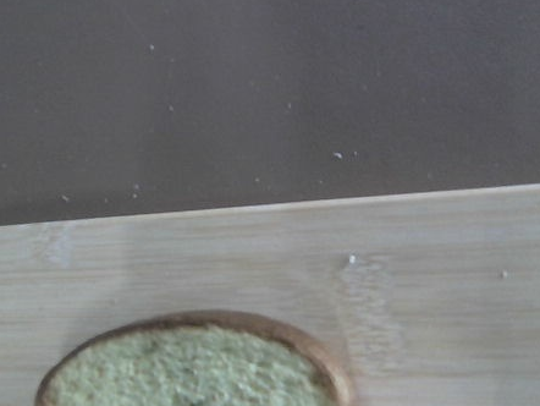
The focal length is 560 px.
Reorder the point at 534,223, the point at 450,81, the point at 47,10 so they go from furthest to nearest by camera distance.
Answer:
the point at 47,10 → the point at 450,81 → the point at 534,223

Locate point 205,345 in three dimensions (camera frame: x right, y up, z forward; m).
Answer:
(-0.020, -0.044, 0.173)

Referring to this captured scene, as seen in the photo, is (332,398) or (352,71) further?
(352,71)

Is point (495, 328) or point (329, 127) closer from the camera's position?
point (495, 328)

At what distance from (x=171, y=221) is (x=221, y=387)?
59 millimetres

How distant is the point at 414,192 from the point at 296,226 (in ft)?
0.135

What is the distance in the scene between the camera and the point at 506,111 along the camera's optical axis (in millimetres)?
178

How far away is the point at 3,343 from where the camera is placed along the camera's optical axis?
0.217 meters

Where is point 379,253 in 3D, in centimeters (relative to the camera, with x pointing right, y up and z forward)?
(3.4, -1.6, 17.5)

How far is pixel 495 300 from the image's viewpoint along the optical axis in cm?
16.5

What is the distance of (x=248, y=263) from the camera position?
0.188 metres

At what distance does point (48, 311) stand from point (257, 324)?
0.086 m

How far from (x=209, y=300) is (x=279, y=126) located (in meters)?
0.065

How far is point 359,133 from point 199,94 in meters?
0.061

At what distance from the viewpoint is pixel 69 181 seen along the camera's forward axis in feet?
0.740

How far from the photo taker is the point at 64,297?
209mm

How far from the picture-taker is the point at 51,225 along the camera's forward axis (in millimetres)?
211

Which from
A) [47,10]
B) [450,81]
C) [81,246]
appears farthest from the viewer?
[47,10]

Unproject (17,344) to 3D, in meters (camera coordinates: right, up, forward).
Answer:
(-0.095, -0.053, 0.215)

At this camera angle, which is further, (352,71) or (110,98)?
(110,98)

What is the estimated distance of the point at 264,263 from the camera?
0.611 ft

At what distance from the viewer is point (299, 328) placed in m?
0.183

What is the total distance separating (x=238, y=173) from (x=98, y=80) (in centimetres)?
6.8
